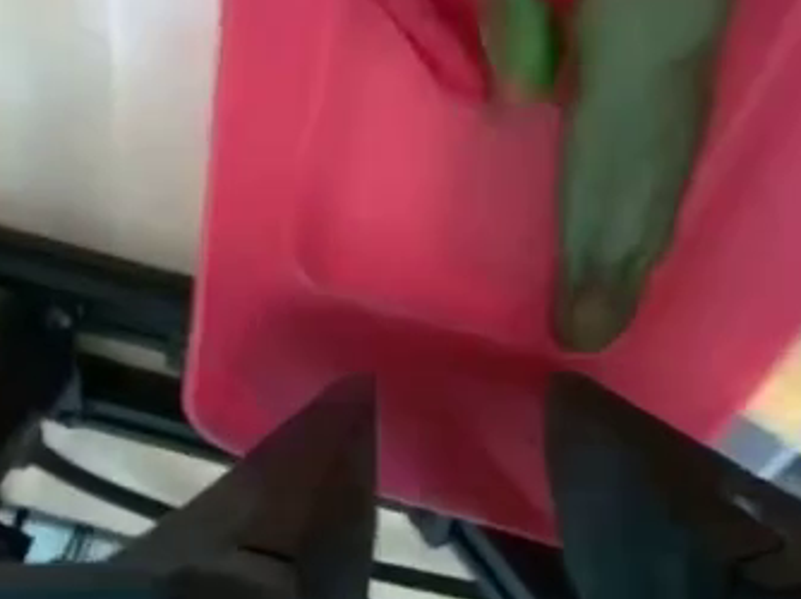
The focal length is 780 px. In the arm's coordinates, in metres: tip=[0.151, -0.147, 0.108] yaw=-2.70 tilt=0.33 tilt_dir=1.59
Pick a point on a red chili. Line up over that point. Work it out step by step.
Red chili: at (406, 13)
Where the gripper would land: (489, 95)
Gap right in the image ~ -0.020 m
Gap up in the image ~ 0.021 m
Image right, in the arm's axes = (cos(yaw), sin(yaw)) = (cos(-2.70), sin(-2.70)) = (-0.904, -0.427)
Image up, in the arm's axes = (-sin(yaw), cos(yaw)) = (0.427, -0.904)
Move = gap right * image right + gap up * image up = -0.020 * (-0.904, -0.427) + 0.021 * (0.427, -0.904) = (0.027, -0.010) m
Goal = tip + move = (0.151, -0.147) + (0.027, -0.010) = (0.178, -0.157) m
Distance to move = sqrt(0.027**2 + (-0.010)**2) = 0.029 m
Lined up before the move (within 0.02 m)? 0.029 >= 0.02, so no
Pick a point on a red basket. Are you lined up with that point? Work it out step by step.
Red basket: at (406, 195)
Where the gripper would land: (489, 95)
Gap right in the image ~ -0.021 m
Gap up in the image ~ -0.038 m
Image right, in the arm's axes = (cos(yaw), sin(yaw)) = (cos(-2.70), sin(-2.70)) = (-0.904, -0.427)
Image up, in the arm's axes = (-sin(yaw), cos(yaw)) = (0.427, -0.904)
Move = gap right * image right + gap up * image up = -0.021 * (-0.904, -0.427) + (-0.038) * (0.427, -0.904) = (0.003, 0.043) m
Goal = tip + move = (0.151, -0.147) + (0.003, 0.043) = (0.154, -0.104) m
Distance to move = sqrt(0.003**2 + 0.043**2) = 0.043 m
Lined up (within 0.02 m)? 0.043 >= 0.02, so no
